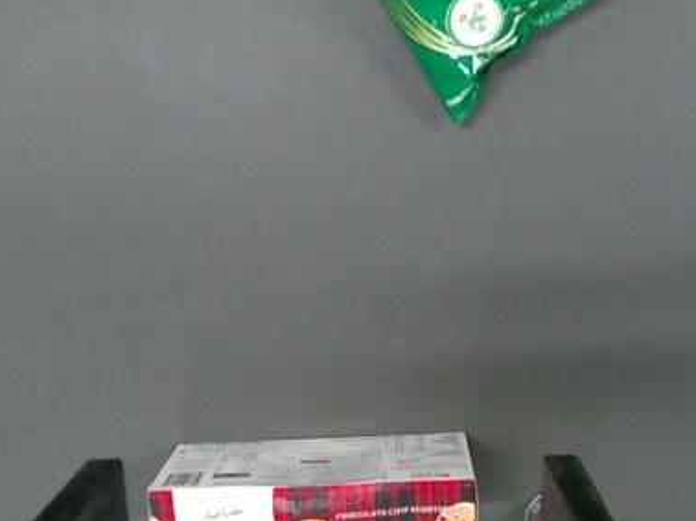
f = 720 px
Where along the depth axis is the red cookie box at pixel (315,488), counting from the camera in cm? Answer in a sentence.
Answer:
The depth is 51.7 centimeters.
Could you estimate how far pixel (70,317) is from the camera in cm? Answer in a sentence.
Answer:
Its depth is about 58.9 centimeters.
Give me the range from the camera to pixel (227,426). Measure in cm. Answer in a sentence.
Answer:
The camera is 60.1 centimeters from pixel (227,426).
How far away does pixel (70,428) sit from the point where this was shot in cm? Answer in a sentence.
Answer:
I'd say 60.8 centimeters.
